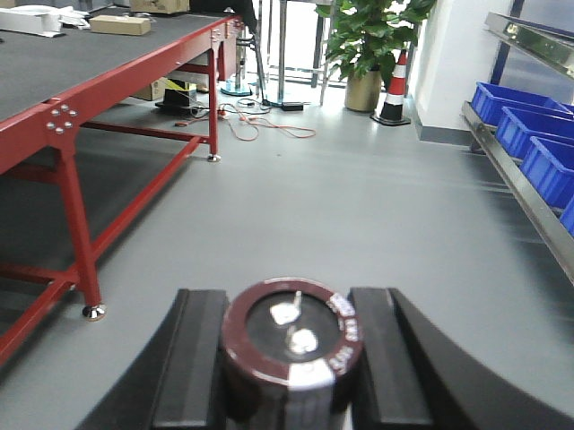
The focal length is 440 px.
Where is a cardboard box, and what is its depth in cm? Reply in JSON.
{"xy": [132, 26], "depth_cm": 193.1}
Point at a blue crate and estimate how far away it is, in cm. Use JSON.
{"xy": [491, 98], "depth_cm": 248.6}
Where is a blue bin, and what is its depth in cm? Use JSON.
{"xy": [547, 166], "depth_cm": 172.8}
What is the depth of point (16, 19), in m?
1.803
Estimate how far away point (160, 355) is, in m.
0.091
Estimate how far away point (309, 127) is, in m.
3.164
